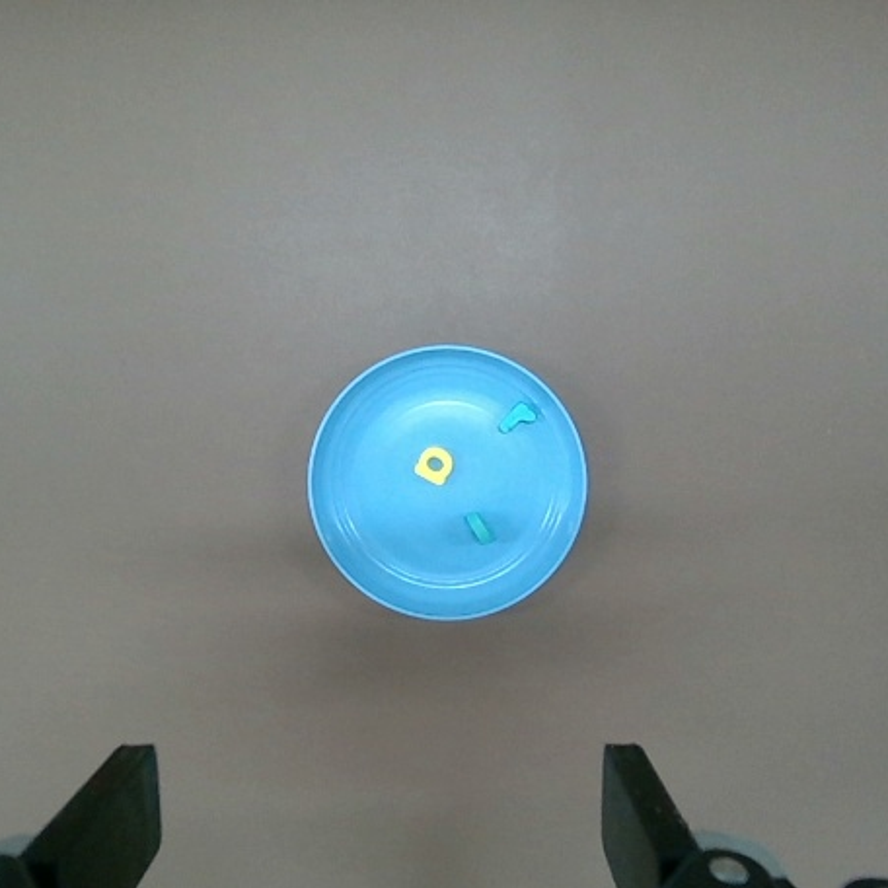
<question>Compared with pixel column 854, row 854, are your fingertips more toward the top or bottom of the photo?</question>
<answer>top</answer>
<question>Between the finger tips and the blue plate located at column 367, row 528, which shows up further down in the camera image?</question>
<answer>the finger tips</answer>
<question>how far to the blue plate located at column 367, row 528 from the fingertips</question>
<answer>roughly 0.392 m</answer>
